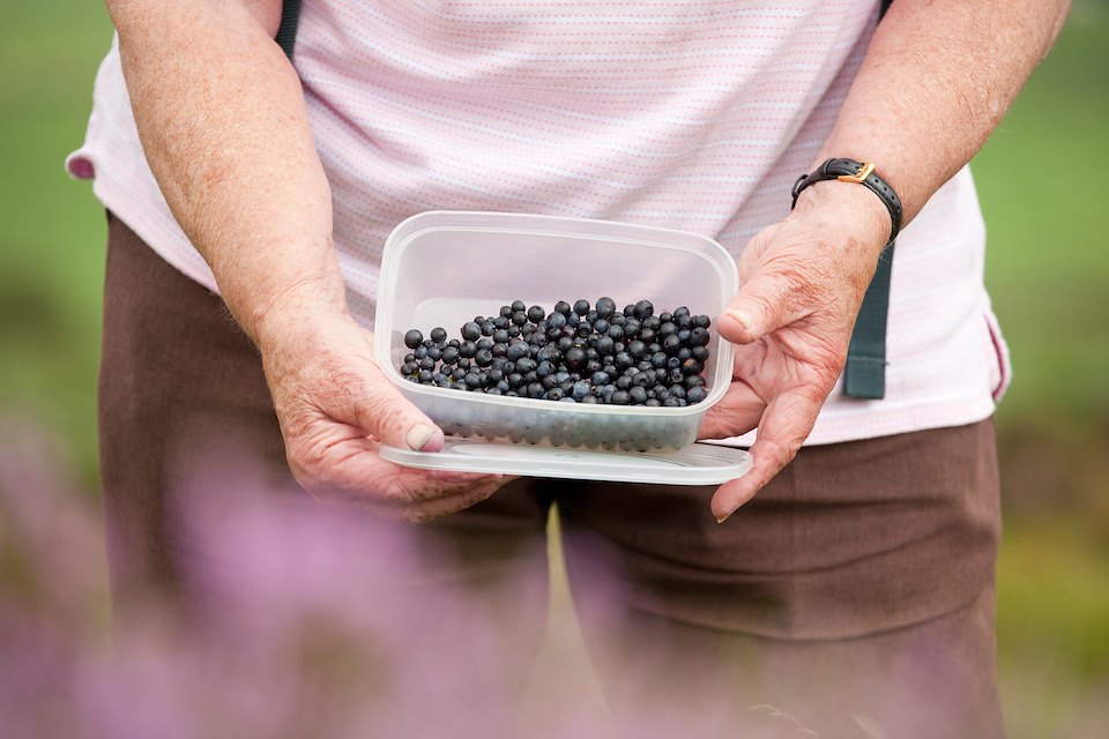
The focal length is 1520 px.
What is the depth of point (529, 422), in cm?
69.6
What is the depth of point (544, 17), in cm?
73.0
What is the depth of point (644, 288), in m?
0.785
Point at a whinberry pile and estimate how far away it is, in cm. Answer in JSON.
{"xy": [571, 353], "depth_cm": 73.4}
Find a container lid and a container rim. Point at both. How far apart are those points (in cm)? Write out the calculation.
Container lid: at (581, 461), depth ~ 67.2 cm
Container rim: at (550, 228), depth ~ 75.2 cm
Offset in the image plane ~ 11.2 cm
Depth offset = 75.2 - 67.2 = 8.0 cm
Straight-line distance = sqrt(offset in the image plane**2 + depth offset**2) = sqrt(11.2**2 + 8.0**2) = 13.8 cm
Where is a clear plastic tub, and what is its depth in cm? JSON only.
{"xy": [544, 277], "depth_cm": 78.7}
